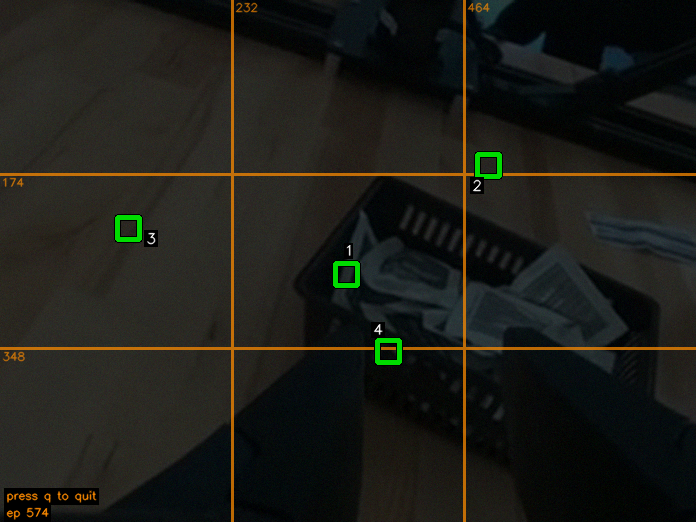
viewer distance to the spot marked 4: 12.7 inches
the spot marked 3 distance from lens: 15.8 inches
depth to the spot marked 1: 13.9 inches
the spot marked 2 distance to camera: 22.2 inches
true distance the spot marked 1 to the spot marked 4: 1.9 inches
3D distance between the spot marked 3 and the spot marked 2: 11.0 inches
